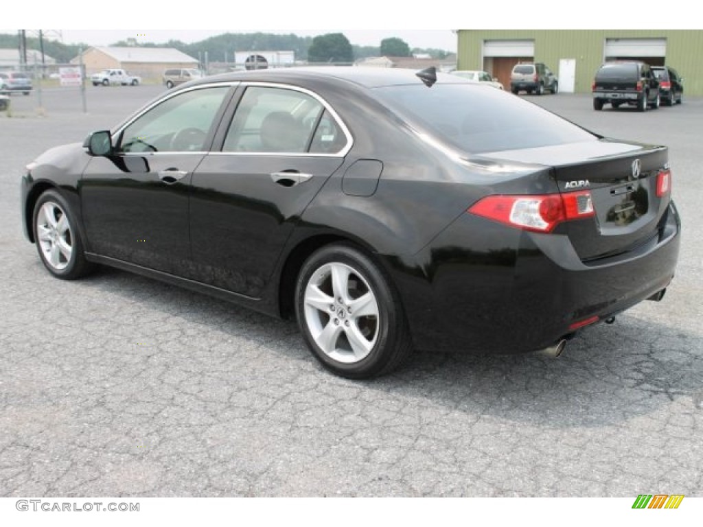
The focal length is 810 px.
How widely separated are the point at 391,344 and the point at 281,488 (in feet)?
3.49

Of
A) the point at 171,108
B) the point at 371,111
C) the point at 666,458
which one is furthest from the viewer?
the point at 171,108

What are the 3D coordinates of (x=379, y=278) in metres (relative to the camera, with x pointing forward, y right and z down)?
(3.97, 0.14, 0.07)

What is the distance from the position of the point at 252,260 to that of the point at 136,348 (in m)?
0.87

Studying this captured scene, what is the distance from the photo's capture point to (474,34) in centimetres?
5369

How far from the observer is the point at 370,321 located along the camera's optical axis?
4.19m

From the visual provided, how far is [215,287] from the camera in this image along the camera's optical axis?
487cm

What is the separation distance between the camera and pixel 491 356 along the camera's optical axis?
458 cm

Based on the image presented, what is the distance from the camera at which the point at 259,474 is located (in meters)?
3.27

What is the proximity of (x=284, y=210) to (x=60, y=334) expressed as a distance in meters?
1.71

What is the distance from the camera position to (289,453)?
3.45 m

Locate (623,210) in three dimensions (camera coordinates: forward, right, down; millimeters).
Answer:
(3963, 1325, -259)

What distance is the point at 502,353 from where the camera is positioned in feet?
12.4

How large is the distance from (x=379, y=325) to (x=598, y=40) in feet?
162

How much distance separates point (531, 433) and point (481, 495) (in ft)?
2.04

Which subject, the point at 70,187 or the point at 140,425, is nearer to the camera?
the point at 140,425

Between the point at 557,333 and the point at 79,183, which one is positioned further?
the point at 79,183

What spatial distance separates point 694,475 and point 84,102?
29088 mm

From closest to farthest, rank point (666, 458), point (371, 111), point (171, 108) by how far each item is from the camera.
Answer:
point (666, 458), point (371, 111), point (171, 108)

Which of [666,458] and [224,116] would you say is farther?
[224,116]

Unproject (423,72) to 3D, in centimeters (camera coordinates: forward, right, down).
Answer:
(489, 43, -115)

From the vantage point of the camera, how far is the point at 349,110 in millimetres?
4293

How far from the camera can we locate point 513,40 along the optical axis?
2085 inches
